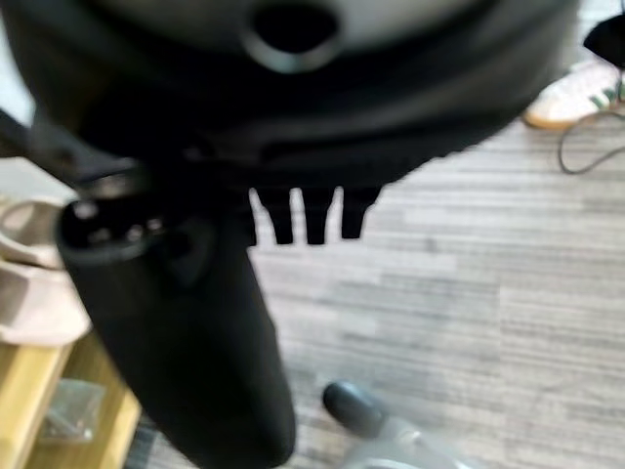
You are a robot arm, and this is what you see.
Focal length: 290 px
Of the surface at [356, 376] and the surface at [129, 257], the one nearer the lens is the surface at [129, 257].
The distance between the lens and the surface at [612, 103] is 0.622 m.
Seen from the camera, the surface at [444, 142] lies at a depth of 0.061 m.
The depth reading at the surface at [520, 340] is 0.516 m.
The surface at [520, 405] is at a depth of 0.480 m.
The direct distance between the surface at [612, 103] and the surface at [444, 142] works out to 0.886 m.
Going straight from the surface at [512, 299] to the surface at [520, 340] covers 0.073 m.
